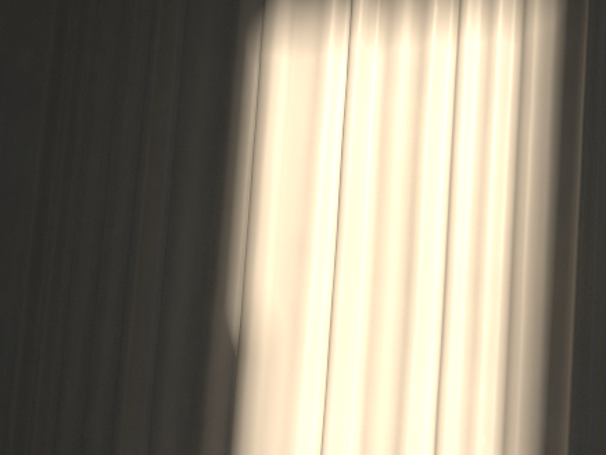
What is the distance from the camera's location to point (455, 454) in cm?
627

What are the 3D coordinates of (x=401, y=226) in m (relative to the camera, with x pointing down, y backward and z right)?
(0.00, -6.77, 0.54)

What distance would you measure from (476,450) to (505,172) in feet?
4.94

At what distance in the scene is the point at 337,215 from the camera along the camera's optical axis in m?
7.01

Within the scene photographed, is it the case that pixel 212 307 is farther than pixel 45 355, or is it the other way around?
pixel 45 355

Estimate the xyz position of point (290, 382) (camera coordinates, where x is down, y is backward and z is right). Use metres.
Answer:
(0.86, -6.82, -0.07)

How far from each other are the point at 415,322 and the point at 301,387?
0.76 m

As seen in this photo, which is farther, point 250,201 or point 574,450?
point 250,201

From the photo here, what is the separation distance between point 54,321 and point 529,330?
3.04 meters

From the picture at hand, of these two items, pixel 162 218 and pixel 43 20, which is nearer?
pixel 162 218

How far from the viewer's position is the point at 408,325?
657 centimetres

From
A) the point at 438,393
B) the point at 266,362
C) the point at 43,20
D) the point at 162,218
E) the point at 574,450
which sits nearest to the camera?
the point at 574,450

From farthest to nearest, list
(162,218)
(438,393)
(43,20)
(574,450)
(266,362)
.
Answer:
(43,20) > (162,218) > (266,362) > (438,393) > (574,450)

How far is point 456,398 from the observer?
6.34m

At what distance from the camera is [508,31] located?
6775 mm

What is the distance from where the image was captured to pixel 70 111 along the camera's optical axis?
798 centimetres

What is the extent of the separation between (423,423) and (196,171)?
2.12m

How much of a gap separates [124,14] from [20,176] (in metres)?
1.21

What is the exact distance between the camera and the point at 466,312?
6453mm

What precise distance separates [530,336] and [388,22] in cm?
204

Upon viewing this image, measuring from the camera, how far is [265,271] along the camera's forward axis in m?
7.06

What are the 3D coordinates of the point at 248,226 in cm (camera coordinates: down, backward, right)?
(0, -715, -30)

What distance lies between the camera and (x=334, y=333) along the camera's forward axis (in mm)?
6692
